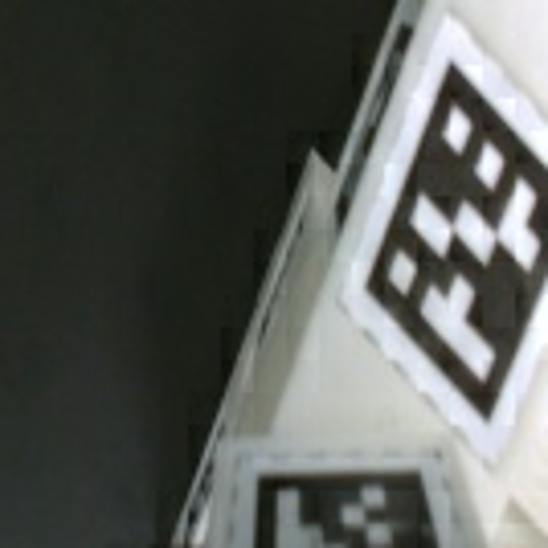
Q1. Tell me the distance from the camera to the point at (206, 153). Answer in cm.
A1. 20.1 cm

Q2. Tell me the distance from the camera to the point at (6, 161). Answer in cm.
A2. 20.6 cm

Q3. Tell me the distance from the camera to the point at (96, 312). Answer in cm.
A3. 21.2 cm

